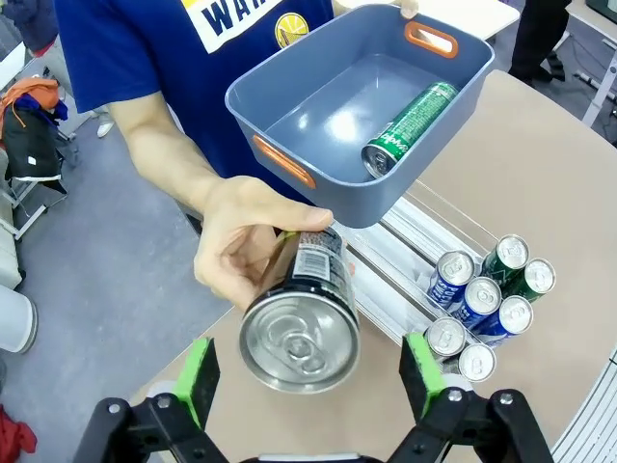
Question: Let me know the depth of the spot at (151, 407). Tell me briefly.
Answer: Maybe 9.2 cm.

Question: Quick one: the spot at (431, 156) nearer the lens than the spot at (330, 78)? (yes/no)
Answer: Yes

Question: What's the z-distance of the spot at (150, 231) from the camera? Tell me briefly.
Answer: Somewhere near 183.0 cm.

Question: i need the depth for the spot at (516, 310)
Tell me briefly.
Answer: Roughly 39.2 cm from the viewpoint.

